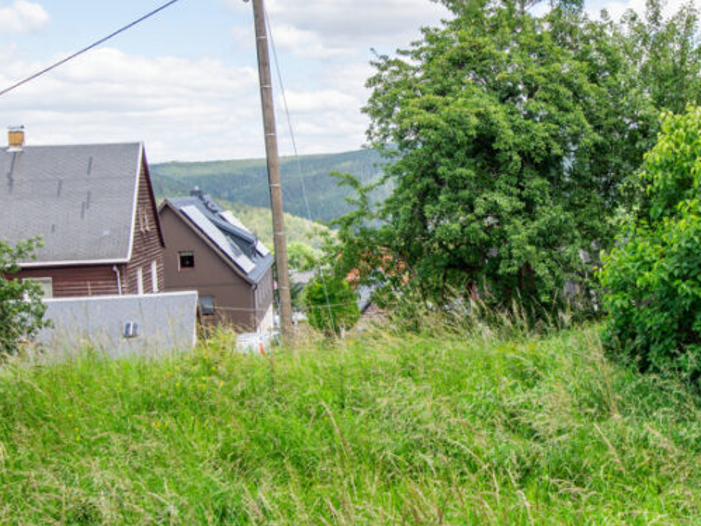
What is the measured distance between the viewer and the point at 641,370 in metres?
5.82

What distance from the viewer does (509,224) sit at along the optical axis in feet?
45.6

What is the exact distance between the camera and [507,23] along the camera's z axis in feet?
53.5

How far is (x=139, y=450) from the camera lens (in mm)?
4684

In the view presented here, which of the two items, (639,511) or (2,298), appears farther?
(2,298)

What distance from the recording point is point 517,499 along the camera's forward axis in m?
3.41

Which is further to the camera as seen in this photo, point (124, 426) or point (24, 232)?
point (24, 232)

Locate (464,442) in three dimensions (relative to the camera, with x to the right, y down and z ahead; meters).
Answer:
(0.77, 1.19, 4.29)

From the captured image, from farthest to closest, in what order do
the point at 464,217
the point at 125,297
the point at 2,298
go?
the point at 125,297 → the point at 464,217 → the point at 2,298

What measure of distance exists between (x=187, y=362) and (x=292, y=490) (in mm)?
2335

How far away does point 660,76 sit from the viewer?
51.7 feet

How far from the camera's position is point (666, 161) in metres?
6.57

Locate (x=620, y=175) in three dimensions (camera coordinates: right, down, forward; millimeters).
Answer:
(6868, -2245, 15633)

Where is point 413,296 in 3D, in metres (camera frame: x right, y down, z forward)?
(0.73, 0.37, 7.29)

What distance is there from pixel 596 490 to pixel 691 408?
4.94 feet

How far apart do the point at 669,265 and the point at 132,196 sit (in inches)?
927

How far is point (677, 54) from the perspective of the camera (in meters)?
15.7

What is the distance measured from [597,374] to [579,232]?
9.94 meters

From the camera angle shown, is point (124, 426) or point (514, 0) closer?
point (124, 426)

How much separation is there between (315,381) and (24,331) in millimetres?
6890

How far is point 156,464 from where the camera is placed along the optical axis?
14.9ft

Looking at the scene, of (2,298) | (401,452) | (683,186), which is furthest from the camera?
(2,298)

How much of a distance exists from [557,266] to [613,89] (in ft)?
17.3
